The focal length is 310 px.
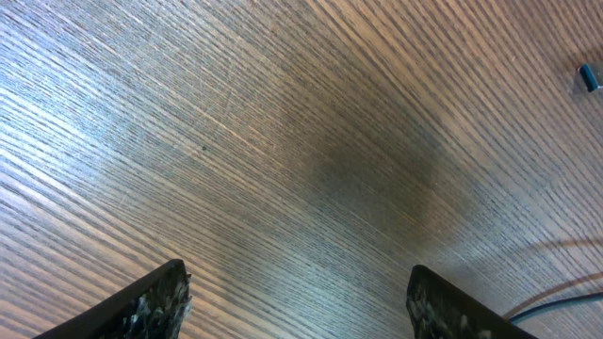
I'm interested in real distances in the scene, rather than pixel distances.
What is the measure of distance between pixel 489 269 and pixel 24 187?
0.23 metres

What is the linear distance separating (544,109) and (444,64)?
0.175ft

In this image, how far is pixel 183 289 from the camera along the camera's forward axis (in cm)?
9.5

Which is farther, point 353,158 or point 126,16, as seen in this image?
point 353,158

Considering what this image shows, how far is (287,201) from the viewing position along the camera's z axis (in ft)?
0.47

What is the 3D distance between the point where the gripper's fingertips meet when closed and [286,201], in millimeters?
51

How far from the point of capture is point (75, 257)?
0.477 ft

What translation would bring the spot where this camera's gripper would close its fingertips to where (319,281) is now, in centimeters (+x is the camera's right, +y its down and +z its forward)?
(1.1, 2.6, 6.9)

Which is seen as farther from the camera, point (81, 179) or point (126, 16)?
point (81, 179)

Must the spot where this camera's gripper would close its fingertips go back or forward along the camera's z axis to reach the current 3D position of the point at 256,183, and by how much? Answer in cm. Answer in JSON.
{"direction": "forward", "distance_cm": 4.1}

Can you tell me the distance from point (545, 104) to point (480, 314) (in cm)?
11.5

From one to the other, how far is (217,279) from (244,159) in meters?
0.07

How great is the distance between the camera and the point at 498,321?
61mm

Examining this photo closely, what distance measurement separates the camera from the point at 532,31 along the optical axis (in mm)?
119

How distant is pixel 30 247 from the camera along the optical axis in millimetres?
141

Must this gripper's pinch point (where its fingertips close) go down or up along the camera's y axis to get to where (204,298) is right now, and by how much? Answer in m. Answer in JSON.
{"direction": "down", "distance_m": 0.035}

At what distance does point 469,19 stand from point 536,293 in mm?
168

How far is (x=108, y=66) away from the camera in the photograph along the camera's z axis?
111mm

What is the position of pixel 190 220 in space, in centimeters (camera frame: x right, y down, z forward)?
(-5.2, 2.3, 14.2)

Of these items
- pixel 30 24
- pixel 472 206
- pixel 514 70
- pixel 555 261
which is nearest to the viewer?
pixel 30 24

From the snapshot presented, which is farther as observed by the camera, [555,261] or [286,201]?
[555,261]

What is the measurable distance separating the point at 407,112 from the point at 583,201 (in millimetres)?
113

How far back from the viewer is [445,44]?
0.389 feet

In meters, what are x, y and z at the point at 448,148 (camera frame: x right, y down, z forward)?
(0.066, -0.010, 0.137)

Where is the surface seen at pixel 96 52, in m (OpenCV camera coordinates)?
(-0.074, -0.043, 0.109)

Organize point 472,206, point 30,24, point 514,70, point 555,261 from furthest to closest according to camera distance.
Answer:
point 555,261, point 472,206, point 514,70, point 30,24

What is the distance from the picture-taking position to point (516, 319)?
0.631 feet
